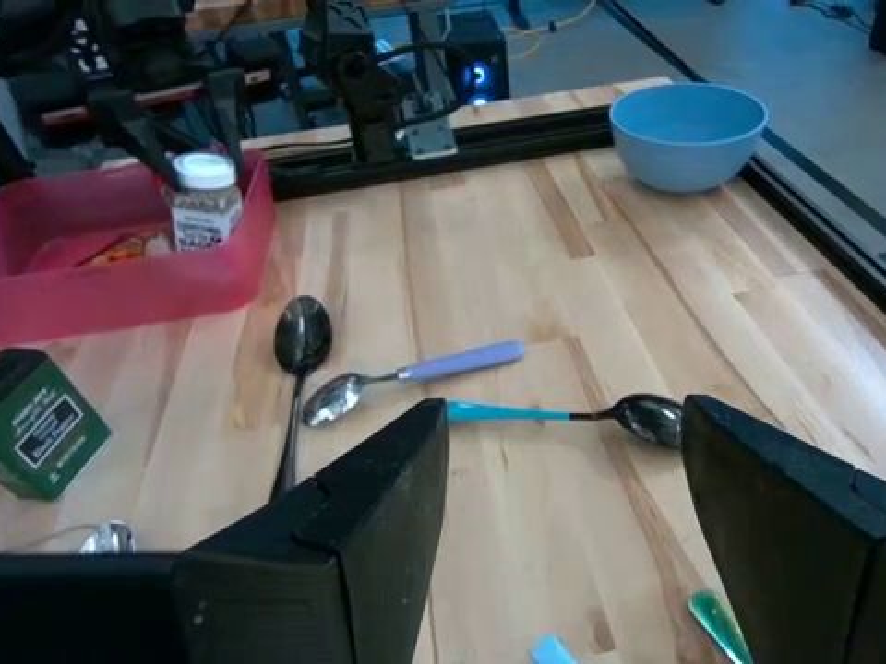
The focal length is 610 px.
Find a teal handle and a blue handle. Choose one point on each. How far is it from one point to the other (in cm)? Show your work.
Teal handle: at (464, 412), depth ~ 39.6 cm
Blue handle: at (490, 356), depth ~ 43.5 cm
Difference across the image ~ 3.8 cm
Depth difference = 43.5 - 39.6 = 3.9 cm
Straight-line distance = sqrt(difference across the image**2 + depth difference**2) = sqrt(3.8**2 + 3.9**2) = 5.4 cm
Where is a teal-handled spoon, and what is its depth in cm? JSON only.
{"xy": [645, 414], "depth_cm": 37.3}
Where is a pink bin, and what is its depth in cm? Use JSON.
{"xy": [13, 294], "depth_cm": 46.3}
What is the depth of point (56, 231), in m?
0.61
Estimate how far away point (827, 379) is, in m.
0.41
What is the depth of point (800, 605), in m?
0.08
